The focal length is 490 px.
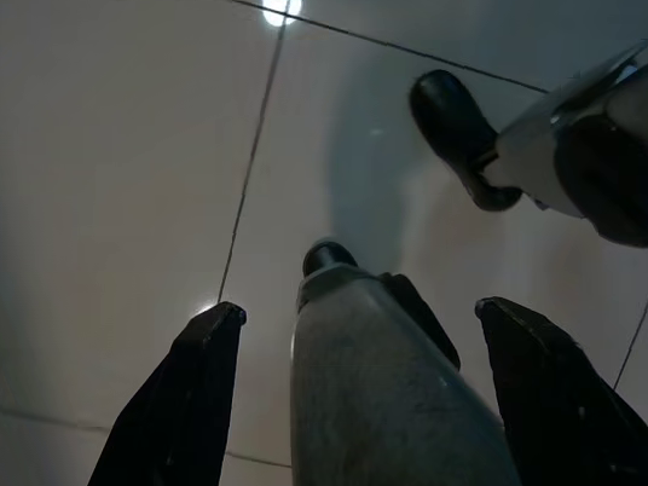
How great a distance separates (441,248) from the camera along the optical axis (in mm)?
640

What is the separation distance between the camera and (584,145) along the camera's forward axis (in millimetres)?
284

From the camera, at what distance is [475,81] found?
2.000 ft

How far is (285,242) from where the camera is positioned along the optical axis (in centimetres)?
62.6

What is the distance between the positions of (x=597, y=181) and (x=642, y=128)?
0.130 feet

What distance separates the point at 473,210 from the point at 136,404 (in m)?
0.604

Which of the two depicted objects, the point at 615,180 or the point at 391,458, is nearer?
the point at 391,458

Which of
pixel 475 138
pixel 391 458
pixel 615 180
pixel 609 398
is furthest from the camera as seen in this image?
pixel 475 138

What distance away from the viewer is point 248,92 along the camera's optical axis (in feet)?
1.933

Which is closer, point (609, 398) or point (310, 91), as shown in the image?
point (609, 398)

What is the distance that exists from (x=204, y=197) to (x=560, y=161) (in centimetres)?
41.8

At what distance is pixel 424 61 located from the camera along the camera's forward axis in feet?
1.971

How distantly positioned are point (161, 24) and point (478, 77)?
15.02 inches

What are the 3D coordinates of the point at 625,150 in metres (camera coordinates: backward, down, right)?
(-0.270, -0.050, 0.164)

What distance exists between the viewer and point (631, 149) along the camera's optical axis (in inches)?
10.57

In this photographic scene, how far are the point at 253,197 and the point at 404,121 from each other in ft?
0.683

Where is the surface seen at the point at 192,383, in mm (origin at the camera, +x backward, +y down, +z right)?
(-80, 23, -21)

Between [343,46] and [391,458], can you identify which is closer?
[391,458]

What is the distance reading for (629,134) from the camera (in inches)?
10.43

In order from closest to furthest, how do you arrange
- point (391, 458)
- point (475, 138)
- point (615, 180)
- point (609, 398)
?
point (609, 398)
point (391, 458)
point (615, 180)
point (475, 138)

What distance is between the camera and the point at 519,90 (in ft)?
2.018

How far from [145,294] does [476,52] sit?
1.668 ft

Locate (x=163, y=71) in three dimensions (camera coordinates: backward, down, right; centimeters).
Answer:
(-57.7, -20.0, -18.8)
